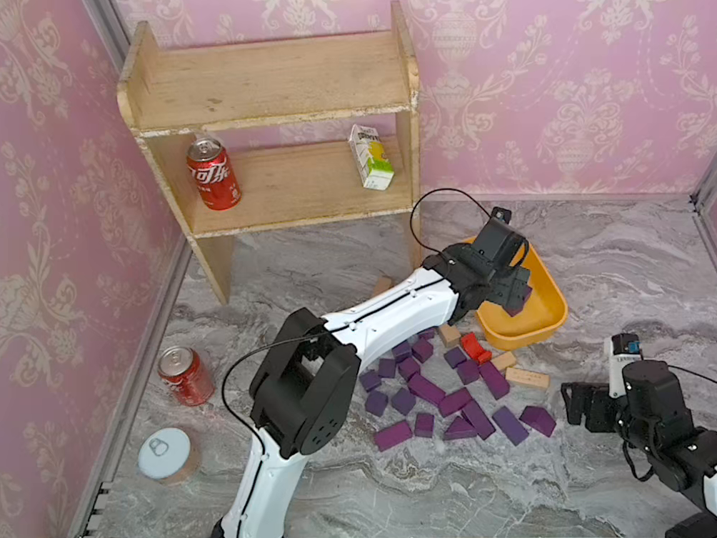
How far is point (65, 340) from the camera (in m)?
0.833
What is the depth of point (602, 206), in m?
1.218
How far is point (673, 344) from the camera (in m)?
0.993
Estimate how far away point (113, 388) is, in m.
0.962
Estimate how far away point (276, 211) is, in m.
0.917
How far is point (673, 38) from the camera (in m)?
0.959
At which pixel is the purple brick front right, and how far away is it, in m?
(514, 430), 0.887 m
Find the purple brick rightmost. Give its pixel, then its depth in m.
(538, 419), 0.880 m
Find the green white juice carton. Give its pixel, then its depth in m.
(368, 149), 0.941 m
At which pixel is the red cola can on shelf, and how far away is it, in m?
(211, 168), 0.839 m
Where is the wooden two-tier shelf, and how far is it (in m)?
(245, 137), 1.145 m
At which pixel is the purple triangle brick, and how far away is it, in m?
(459, 429), 0.871 m
